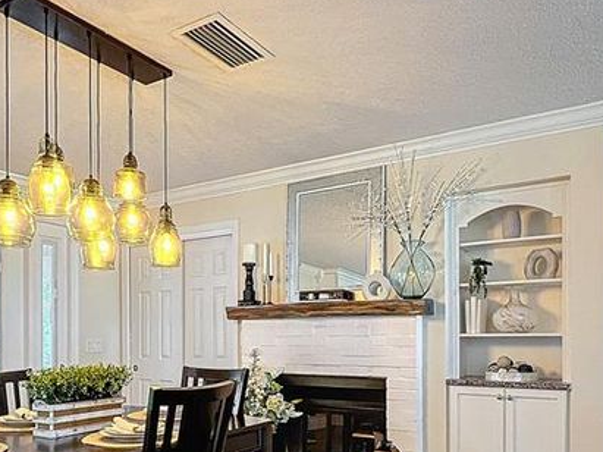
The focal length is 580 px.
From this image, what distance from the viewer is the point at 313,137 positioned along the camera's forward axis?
157 inches

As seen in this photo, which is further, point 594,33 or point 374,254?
point 374,254

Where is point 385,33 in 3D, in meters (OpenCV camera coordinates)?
(0.34, -0.78, 2.73)

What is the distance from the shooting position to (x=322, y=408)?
4.11 meters

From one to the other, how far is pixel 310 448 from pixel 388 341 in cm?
103

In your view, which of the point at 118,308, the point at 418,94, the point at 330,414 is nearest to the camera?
the point at 418,94

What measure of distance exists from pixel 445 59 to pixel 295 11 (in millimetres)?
825

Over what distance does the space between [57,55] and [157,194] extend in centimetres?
249

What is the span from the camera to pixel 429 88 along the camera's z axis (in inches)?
130

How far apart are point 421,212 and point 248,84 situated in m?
1.54

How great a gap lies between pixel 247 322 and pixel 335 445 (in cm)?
115

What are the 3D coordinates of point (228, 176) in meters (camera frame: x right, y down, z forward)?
(-0.61, -0.35, 4.83)

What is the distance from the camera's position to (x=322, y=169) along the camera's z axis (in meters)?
4.50

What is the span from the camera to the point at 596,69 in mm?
3116

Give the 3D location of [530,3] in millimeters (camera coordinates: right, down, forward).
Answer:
(865, -811, 2531)

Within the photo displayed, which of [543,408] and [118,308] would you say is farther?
[118,308]

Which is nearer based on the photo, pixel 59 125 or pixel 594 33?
pixel 594 33

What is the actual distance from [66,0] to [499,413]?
3138mm

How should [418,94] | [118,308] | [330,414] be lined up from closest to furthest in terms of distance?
1. [418,94]
2. [330,414]
3. [118,308]

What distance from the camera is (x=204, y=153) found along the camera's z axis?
167 inches

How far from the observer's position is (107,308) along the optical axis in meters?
5.23

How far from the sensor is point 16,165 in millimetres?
4416

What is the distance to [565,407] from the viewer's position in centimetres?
336
